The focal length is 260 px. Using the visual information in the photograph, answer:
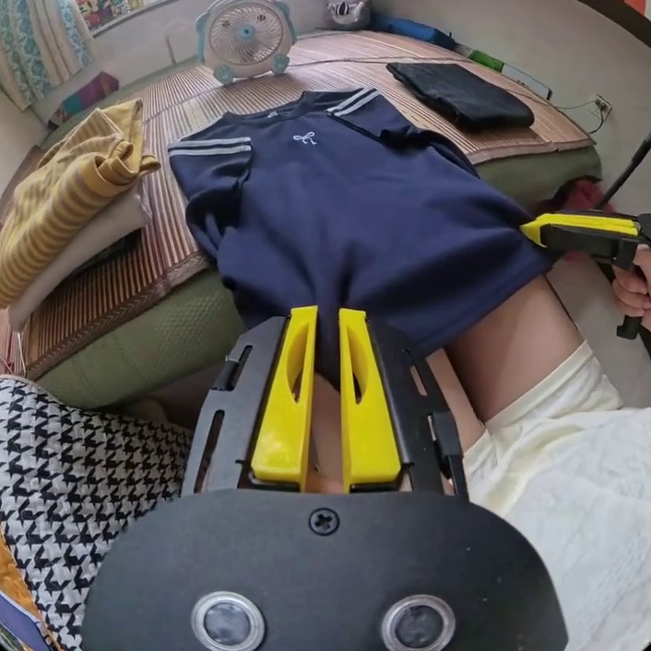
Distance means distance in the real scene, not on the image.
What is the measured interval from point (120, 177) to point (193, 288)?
183 millimetres

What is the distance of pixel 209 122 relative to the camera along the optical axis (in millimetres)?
475

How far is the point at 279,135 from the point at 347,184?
21.5 centimetres

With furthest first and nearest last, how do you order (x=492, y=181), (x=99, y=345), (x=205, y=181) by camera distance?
(x=492, y=181), (x=205, y=181), (x=99, y=345)

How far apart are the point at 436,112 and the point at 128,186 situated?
2.205 ft

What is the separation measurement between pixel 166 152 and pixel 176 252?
0.31 m

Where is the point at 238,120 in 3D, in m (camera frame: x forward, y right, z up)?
(0.449, -0.194, 0.452)

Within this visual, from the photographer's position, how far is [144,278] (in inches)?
13.27

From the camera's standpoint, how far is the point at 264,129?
0.45m

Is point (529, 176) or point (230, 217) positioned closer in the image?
point (230, 217)

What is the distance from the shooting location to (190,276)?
12.77 inches

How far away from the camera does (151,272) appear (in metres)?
0.34

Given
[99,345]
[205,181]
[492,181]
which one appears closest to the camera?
[99,345]

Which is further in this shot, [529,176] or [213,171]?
[529,176]

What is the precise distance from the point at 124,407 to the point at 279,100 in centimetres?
79.3

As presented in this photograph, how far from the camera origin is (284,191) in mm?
365

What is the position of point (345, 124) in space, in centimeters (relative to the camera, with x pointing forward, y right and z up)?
(45.0, 4.0, 42.2)

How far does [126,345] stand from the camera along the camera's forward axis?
0.31 metres

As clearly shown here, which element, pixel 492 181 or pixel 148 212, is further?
pixel 492 181

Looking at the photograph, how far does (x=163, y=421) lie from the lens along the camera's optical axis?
496 mm

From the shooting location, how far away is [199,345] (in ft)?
1.17

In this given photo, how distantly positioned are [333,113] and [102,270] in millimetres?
556

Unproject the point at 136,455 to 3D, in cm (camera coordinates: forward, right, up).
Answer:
(34.5, -32.7, -22.5)
